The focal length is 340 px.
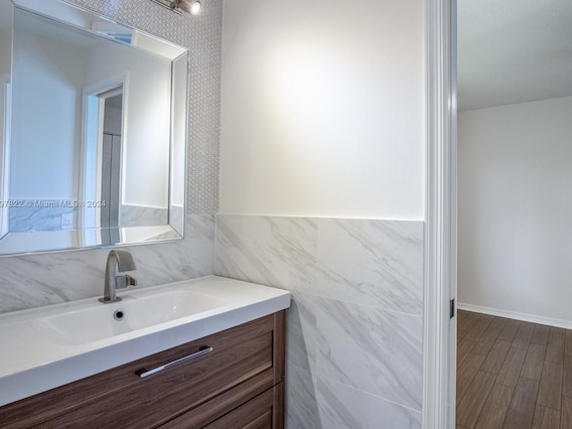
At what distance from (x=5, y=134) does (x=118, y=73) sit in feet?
1.60

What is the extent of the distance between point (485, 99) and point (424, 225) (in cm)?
358

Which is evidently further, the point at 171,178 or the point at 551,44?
the point at 551,44

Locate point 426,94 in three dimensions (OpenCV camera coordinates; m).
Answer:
(0.49, -0.42, 1.15)

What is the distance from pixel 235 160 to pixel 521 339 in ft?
11.4

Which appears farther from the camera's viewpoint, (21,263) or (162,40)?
(162,40)

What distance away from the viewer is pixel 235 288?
61.7 inches

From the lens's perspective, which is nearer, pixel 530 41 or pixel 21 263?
pixel 21 263

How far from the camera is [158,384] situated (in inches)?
40.7

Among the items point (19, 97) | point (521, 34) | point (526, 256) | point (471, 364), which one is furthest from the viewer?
point (526, 256)

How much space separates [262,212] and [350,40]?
2.77ft

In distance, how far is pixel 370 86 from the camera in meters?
1.30

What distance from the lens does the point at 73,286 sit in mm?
1326

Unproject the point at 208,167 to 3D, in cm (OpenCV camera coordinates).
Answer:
(-40, -25, 182)

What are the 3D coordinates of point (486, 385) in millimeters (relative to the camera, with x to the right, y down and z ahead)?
(1504, 1274, 2547)

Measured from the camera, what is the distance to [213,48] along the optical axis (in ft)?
5.94

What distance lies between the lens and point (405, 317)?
1200 mm

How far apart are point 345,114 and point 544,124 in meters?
3.76

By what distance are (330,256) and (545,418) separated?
2.00 meters

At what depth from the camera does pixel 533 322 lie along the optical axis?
12.8ft

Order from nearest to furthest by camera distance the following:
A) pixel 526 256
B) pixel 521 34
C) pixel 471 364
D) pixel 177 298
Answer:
pixel 177 298
pixel 521 34
pixel 471 364
pixel 526 256

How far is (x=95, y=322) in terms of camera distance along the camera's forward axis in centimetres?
127

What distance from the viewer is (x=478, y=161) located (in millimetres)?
4332
